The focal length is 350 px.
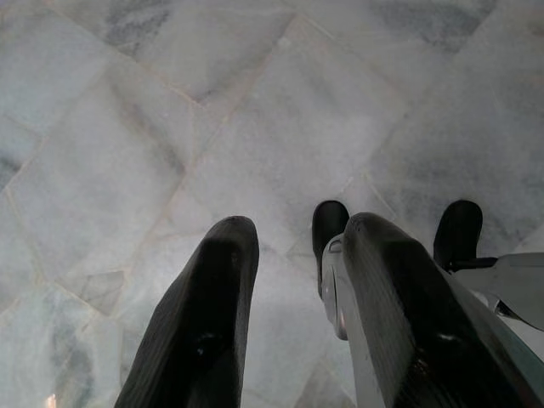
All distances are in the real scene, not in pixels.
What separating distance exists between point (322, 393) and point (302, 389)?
4.1cm

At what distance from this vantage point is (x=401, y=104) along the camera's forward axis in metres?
0.66

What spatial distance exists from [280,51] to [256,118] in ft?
0.45

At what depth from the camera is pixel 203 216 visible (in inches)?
27.05

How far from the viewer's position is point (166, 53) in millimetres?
680

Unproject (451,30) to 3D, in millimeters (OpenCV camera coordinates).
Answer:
(335, -327, 647)

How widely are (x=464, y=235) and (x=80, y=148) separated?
764 millimetres

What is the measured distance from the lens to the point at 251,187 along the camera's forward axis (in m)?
0.68

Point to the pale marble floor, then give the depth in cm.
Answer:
(170, 128), 68.5 cm

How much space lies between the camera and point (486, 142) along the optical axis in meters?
0.65

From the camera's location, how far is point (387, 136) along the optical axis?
659mm

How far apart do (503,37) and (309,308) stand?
63.2cm

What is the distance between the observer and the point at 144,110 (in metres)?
0.69

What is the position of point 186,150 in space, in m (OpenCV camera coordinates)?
(-0.174, -0.104, 0.684)

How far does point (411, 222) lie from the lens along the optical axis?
0.66 meters
